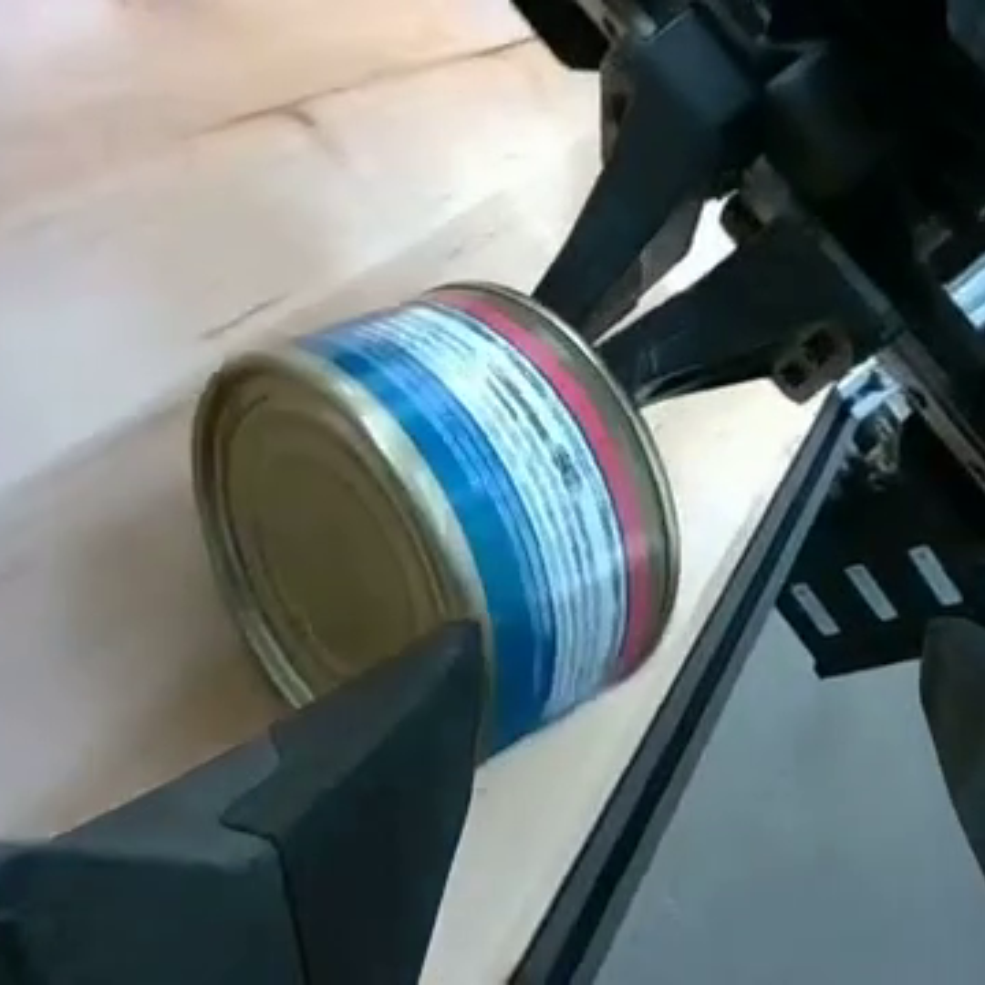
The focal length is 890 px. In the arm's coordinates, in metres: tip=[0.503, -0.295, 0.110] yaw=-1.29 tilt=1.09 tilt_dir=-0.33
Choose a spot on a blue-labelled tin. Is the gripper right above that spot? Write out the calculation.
Blue-labelled tin: at (458, 521)
Spot straight below the gripper: (542, 695)
Offset right in the image ≈ -0.022 m
Offset up in the image ≈ 0.019 m
Image right, in the arm's axes = (cos(yaw), sin(yaw)) = (cos(-1.29), sin(-1.29)) = (0.277, -0.961)
Image up, in the arm's axes = (-sin(yaw), cos(yaw)) = (0.961, 0.277)
Move = offset right · image right + offset up · image up = -0.022 · (0.277, -0.961) + 0.019 · (0.961, 0.277) = (0.012, 0.026) m
Goal = tip + move = (0.503, -0.295) + (0.012, 0.026) = (0.515, -0.269) m
Length of the move = √(0.012² + 0.026²) = 0.029 m
Lined up (within 0.02 m)? 0.029 ≥ 0.02, so no
